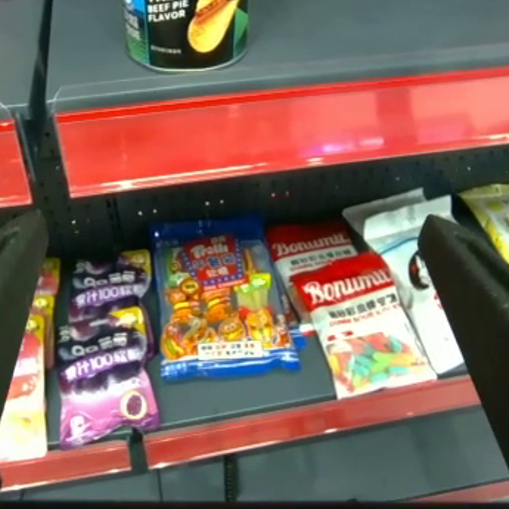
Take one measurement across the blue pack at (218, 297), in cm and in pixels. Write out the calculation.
True span ≈ 15.1 cm
Opposite edges: (160, 302), (278, 293)
Apparent span = √((278 − 160)² + (302 − 293)²) = 118 px
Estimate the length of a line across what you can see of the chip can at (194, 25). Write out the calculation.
True span ≈ 6.0 cm
Opposite edges: (126, 25), (247, 25)
Apparent span = 247 − 126 = 121 px
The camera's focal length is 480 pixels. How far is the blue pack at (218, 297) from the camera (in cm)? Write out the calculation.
Distance from the camera = focal length × true span / apparent span = 480 × 15.1 / 118 = 61.4 cm
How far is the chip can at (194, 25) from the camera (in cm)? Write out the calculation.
Distance from the camera = focal length × true span / apparent span = 480 × 6.0 / 121 = 23.8 cm
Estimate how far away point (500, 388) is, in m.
0.100
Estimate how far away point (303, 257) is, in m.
0.664
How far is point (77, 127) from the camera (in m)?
0.224
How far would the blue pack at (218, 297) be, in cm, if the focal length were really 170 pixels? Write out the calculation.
Distance from the camera = focal length × true span / apparent span = 170 × 15.1 / 118 = 21.8 cm
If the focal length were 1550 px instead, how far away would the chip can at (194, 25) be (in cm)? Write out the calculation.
Distance from the camera = focal length × true span / apparent span = 1550 × 6.0 / 121 = 76.9 cm
